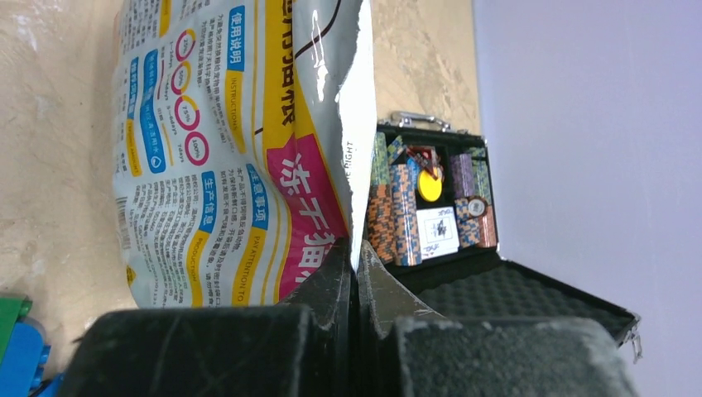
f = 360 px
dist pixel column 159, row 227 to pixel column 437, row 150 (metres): 0.453
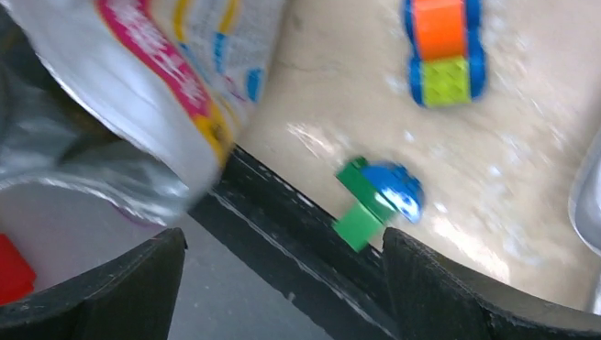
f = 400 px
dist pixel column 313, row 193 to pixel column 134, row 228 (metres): 0.266
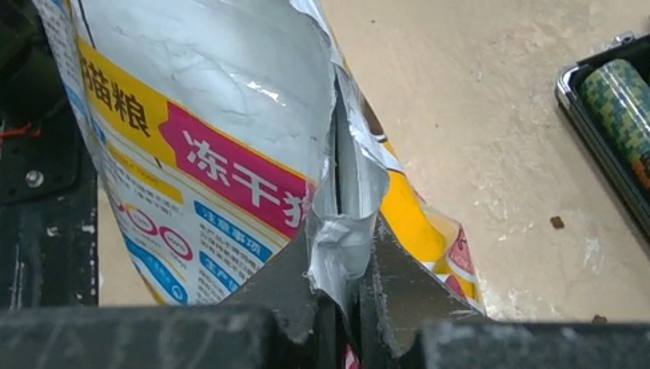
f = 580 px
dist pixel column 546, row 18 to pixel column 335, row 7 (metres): 0.181
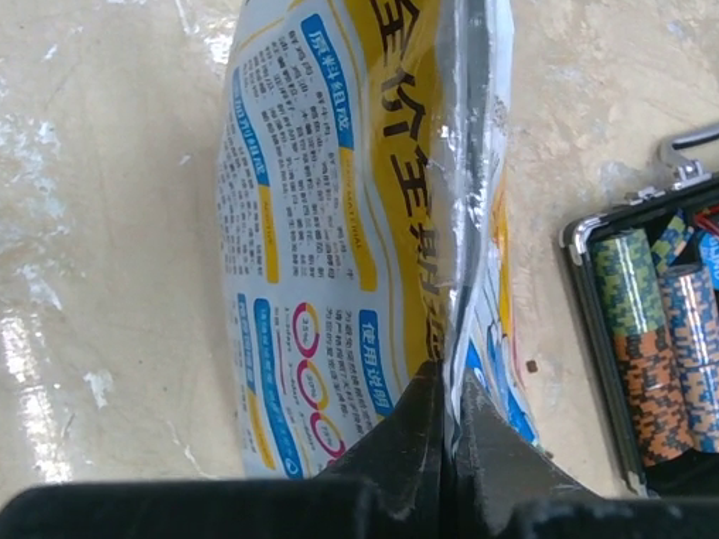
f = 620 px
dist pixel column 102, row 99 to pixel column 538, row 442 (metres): 0.344
